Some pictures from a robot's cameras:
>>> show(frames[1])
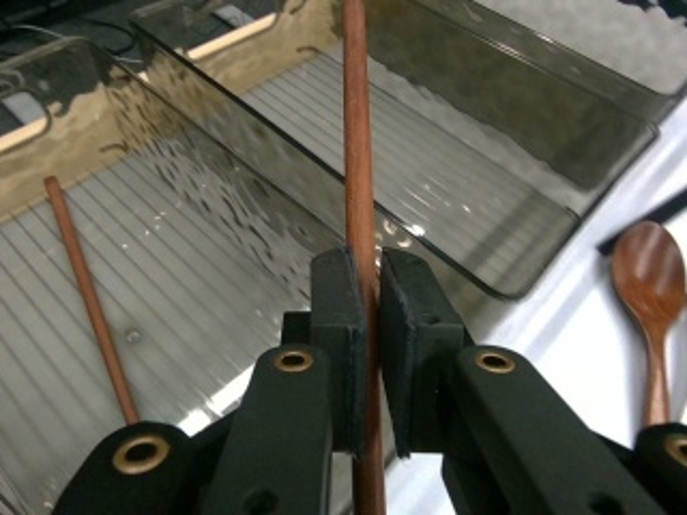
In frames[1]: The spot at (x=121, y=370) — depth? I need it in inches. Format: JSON {"result_in": 8.7}
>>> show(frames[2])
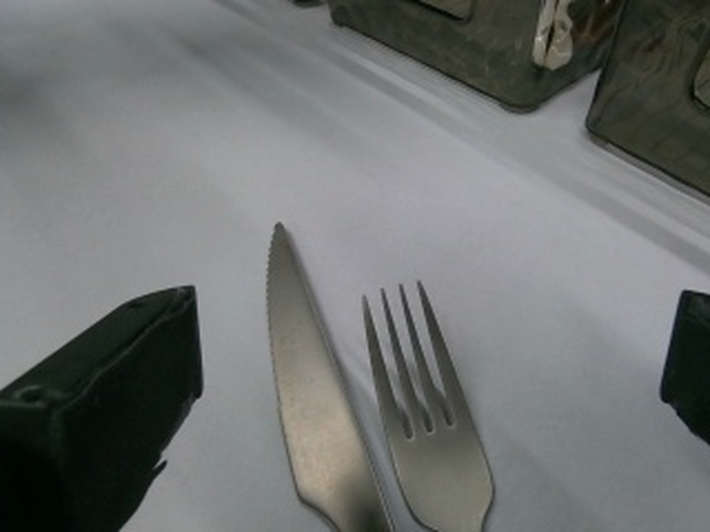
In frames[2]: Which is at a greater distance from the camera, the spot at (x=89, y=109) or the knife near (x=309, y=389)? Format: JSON {"result": "spot at (x=89, y=109)"}
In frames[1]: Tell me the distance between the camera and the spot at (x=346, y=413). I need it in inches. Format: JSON {"result_in": 3.1}
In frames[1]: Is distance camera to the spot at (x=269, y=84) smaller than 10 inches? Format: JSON {"result": false}
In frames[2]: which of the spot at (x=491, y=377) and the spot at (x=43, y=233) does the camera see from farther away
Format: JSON {"result": "spot at (x=43, y=233)"}
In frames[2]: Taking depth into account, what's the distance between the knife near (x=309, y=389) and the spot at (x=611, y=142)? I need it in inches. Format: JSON {"result_in": 6.0}
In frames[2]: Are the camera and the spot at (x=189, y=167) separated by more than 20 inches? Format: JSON {"result": false}
